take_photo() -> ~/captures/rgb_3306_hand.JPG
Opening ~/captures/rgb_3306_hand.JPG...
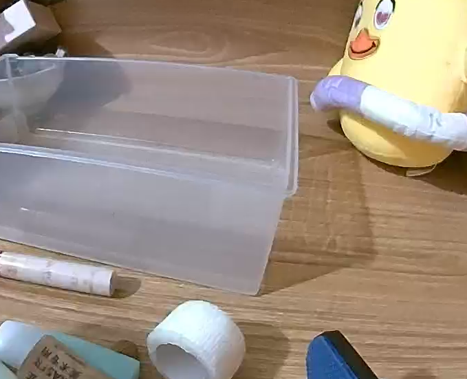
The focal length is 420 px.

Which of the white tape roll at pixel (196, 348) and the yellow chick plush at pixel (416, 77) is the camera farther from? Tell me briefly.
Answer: The yellow chick plush is the farther one.
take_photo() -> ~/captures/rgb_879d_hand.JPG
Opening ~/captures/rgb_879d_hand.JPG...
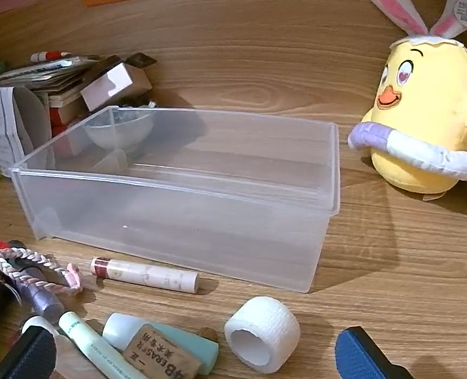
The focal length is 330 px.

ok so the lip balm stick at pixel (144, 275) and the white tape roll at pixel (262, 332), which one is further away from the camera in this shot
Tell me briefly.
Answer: My answer is the lip balm stick.
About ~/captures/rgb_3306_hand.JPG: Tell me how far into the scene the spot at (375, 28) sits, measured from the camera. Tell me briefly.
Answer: That's 12.4 in.
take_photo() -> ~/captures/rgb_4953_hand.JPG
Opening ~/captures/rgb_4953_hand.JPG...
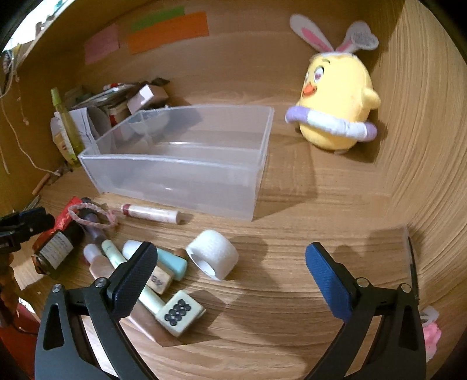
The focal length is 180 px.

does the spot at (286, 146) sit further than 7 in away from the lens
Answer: yes
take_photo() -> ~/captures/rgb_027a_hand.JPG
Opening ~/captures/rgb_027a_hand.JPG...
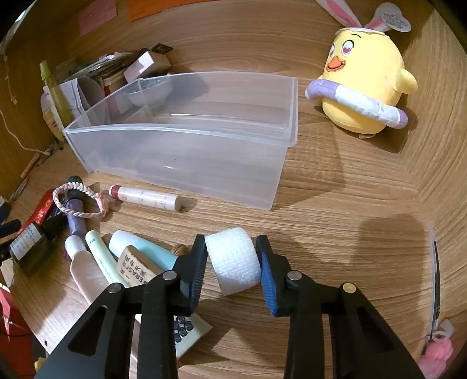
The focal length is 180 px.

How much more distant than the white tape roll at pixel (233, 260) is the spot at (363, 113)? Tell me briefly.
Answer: by 2.7 in
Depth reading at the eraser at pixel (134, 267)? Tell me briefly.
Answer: It's about 3.9 in away.
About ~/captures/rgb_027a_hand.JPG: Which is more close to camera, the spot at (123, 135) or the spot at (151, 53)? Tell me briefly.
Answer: Going with the spot at (123, 135).
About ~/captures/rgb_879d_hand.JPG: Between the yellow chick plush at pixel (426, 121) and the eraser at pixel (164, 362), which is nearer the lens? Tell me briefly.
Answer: It's the eraser.
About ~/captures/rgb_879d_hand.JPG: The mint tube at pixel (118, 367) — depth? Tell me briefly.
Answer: Maybe 6.1 in.
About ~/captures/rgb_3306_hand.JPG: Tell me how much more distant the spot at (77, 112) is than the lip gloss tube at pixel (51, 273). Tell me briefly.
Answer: Just about 5.6 in.
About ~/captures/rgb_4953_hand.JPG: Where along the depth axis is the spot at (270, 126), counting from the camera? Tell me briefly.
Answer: Its depth is about 7.5 in.
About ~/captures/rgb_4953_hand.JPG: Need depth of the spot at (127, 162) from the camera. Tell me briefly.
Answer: 6.7 in, roughly.
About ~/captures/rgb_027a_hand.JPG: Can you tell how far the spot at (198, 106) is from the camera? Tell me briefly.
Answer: 10.3 in or so.
